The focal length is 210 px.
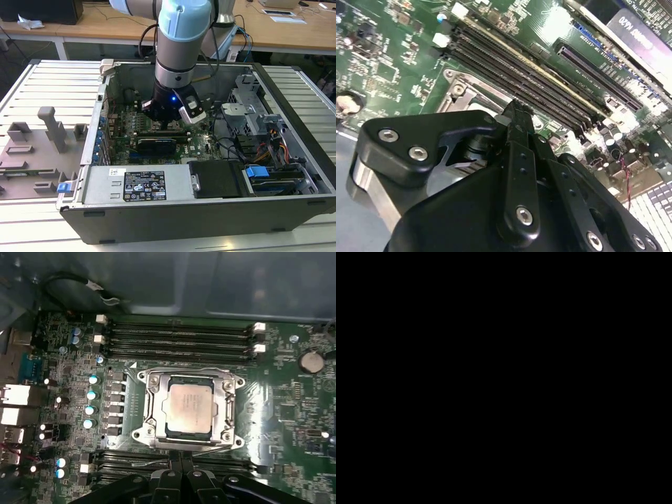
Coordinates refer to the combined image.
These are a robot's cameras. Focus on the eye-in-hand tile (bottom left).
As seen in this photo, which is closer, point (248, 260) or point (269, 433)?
point (248, 260)

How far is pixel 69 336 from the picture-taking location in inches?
8.31

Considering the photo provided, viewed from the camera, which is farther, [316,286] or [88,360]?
[88,360]

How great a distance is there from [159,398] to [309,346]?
15.5 cm

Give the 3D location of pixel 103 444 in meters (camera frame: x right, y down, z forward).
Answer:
(-0.059, 0.060, 0.194)

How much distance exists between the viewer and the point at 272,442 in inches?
7.48

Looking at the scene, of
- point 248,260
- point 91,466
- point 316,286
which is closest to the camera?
point 248,260

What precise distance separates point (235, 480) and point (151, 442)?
98mm

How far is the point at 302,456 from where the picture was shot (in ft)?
0.616

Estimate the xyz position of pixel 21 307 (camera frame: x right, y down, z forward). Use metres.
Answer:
(-0.113, -0.056, 0.160)

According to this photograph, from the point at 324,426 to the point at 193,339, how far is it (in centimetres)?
14.6

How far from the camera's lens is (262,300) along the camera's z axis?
0.578 feet

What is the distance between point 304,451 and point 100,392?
198 mm

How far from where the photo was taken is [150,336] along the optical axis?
0.206 metres

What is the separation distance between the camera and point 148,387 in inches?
7.70

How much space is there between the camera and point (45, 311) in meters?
0.217

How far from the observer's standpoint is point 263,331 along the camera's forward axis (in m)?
0.190

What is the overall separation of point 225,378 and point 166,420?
6.8 centimetres

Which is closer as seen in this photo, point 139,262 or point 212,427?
point 139,262

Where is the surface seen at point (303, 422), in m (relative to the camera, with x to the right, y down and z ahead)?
(0.127, 0.040, 0.192)

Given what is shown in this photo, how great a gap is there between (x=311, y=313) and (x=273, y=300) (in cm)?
4.6

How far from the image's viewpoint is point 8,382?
182 mm

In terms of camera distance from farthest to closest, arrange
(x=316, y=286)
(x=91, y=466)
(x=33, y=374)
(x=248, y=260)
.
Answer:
(x=33, y=374)
(x=91, y=466)
(x=316, y=286)
(x=248, y=260)
